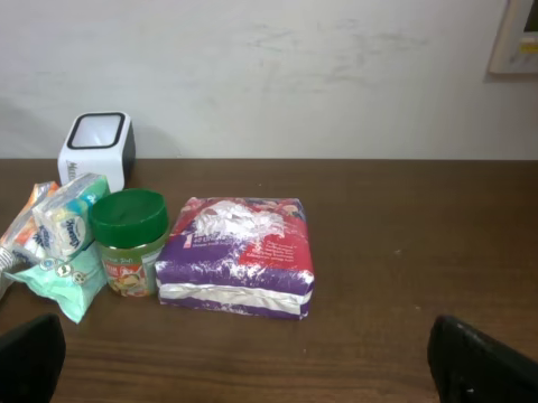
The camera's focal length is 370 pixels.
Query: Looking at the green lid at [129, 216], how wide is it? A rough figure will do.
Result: roughly 6 cm
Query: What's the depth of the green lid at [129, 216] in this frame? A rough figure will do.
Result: roughly 31 cm
